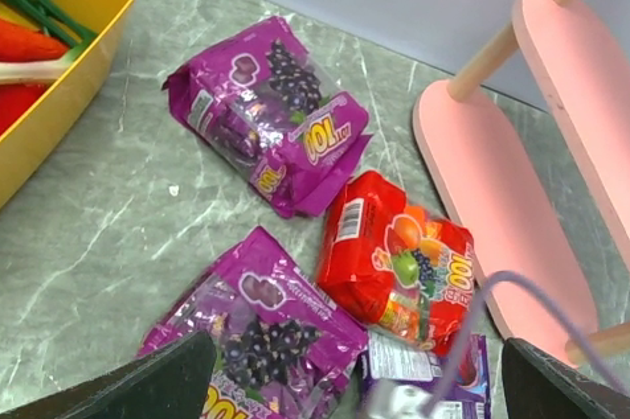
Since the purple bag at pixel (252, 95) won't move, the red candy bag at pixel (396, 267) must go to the left in the image to meet it.
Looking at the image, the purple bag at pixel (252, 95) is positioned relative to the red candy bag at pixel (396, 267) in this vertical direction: up.
